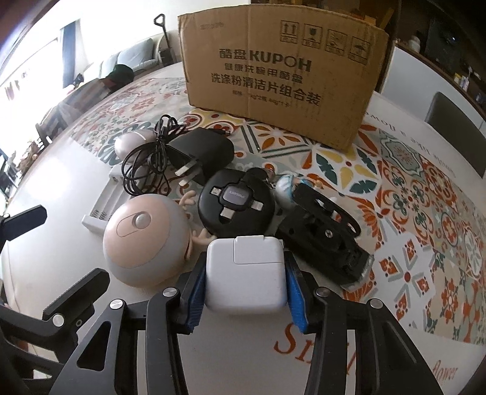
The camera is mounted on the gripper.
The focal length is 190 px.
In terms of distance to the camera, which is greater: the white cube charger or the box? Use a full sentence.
When the white cube charger and the box are compared by camera distance, the farther is the box.
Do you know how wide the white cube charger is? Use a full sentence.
A grasp on the white cube charger requires a jaw opening of about 1.6 in.
